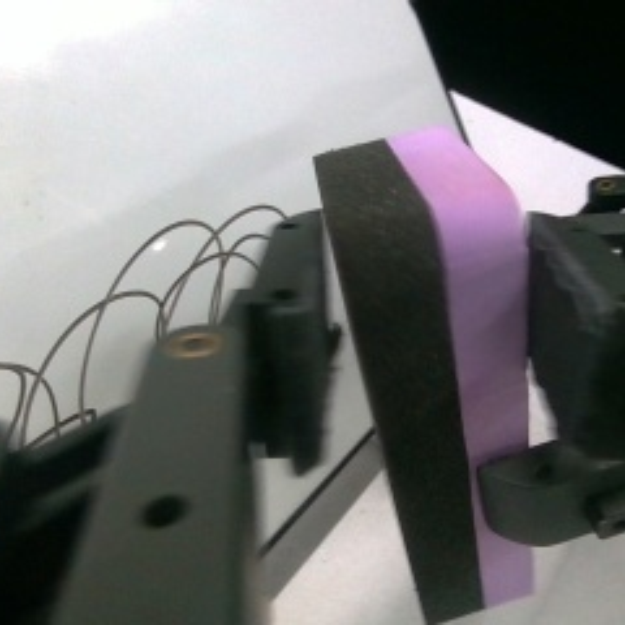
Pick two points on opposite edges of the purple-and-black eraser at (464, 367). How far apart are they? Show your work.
Actual span ≈ 2.8 cm
Endpoints: (367, 390), (524, 354)
Apparent span = √((524 - 367)² + (390 - 354)²) = 161 px
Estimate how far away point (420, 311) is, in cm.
9.3
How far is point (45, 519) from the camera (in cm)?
6.2
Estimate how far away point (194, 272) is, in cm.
17.3
